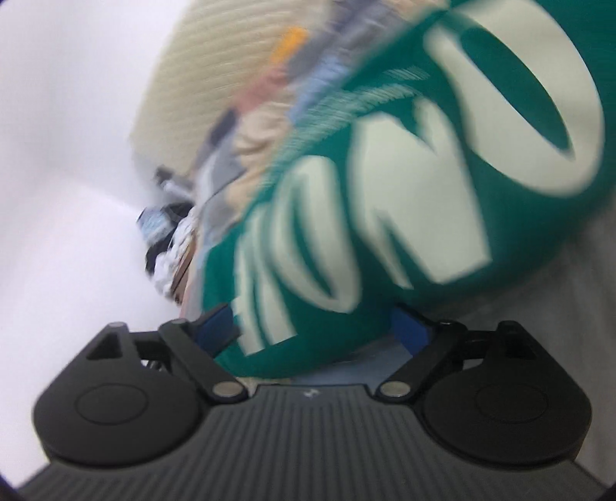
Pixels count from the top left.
Query: Out of point (160, 157) and point (160, 39), which is closer in?
Result: point (160, 39)
Query: Point (163, 160) is further than point (518, 338) by how much?
Result: 1094 mm
Query: distance point (510, 308) and point (228, 37)
Result: 1075 mm
Query: How distant is point (107, 216) from point (160, 39)?
Result: 1014 mm
Query: Is point (107, 216) more than 2600 mm from where the picture was taken?
Result: no
Query: Between point (518, 338) and point (160, 157), how far is it?
Result: 1387 mm
Query: What is the depth value of point (510, 308)?
Result: 132 mm
